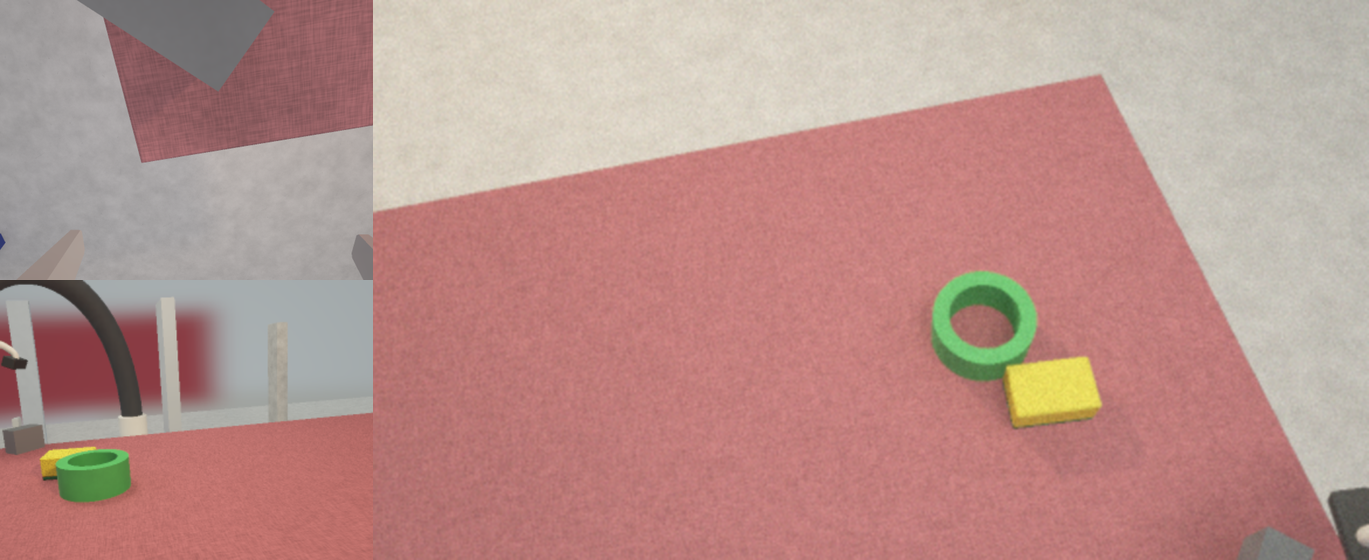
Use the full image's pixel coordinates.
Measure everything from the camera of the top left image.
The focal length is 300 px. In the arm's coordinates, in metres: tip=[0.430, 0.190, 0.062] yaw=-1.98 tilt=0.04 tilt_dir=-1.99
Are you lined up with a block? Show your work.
Block: at (178, 12)
Where the gripper would land: (200, 130)
Gap right in the image ≈ -0.015 m
Gap up in the image ≈ 0.076 m
Image right, in the arm's axes = (cos(yaw), sin(yaw)) = (cos(-1.98), sin(-1.98)) = (-0.398, -0.917)
Image up, in the arm's axes = (-sin(yaw), cos(yaw)) = (0.917, -0.398)
Move = gap right × image right + gap up × image up = -0.015 × (-0.398, -0.917) + 0.076 × (0.917, -0.398) = (0.076, -0.016) m
Goal = tip + move = (0.430, 0.190) + (0.076, -0.016) = (0.506, 0.174) m
Length of the move = √(0.076² + (-0.016)²) = 0.078 m
Lined up (within 0.02 m)? 0.078 ≥ 0.02, so no
